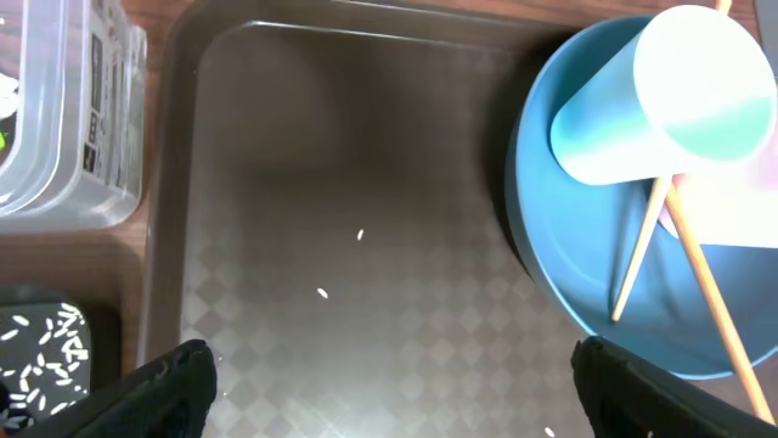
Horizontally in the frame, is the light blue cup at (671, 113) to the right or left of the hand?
right

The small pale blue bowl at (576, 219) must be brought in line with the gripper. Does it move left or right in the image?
left

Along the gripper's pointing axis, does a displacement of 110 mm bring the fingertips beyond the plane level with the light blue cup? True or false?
false

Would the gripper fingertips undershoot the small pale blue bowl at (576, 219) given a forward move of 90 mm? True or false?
true

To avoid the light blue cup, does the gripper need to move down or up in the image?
down

